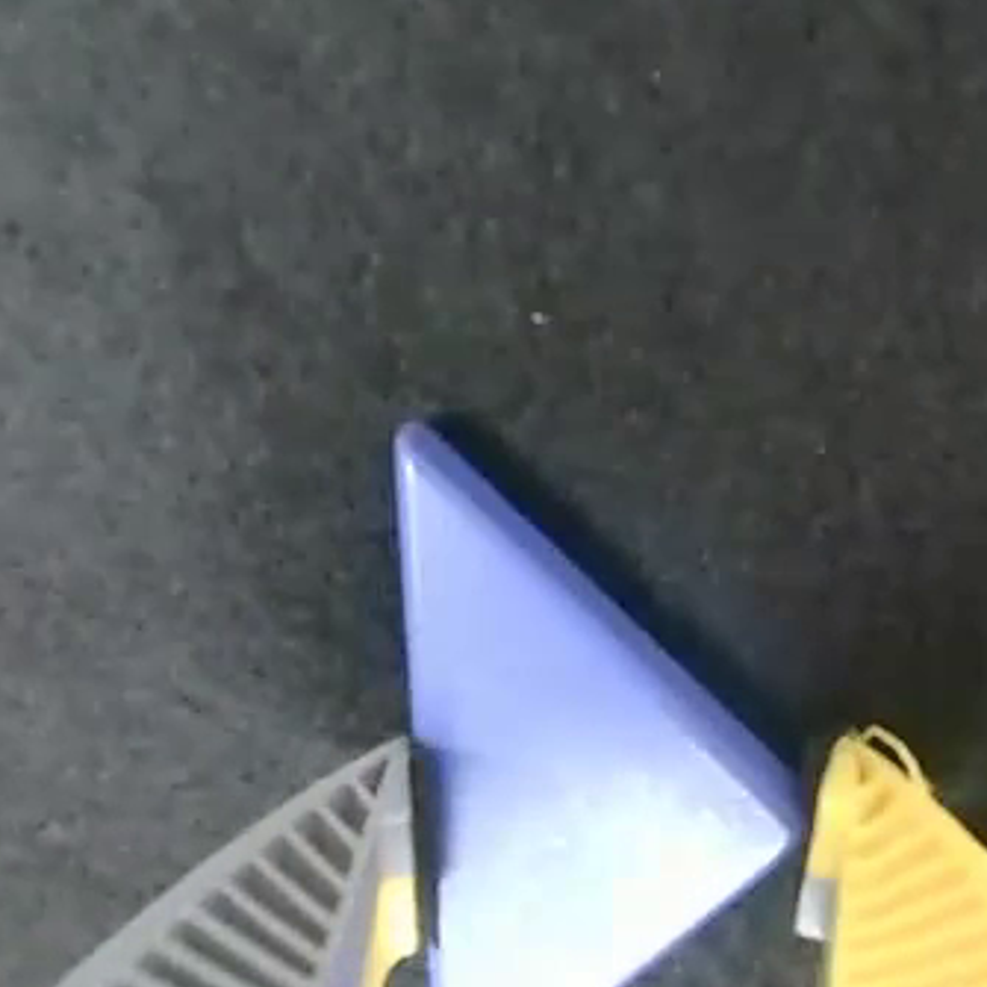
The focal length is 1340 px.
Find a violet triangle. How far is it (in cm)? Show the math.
Location: (552, 743)
Edge pixels: (434, 771), (766, 748)
Size in pixels = sqrt((766 - 434)**2 + (771 - 748)**2) = 333 px
Real size ~ 2.7 cm
Distance from the camera = focal length * real size / size in pixels = 1340 * 2.7 / 333 = 10.9 cm
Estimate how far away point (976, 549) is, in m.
0.10
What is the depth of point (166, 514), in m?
0.10
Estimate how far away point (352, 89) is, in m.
0.09
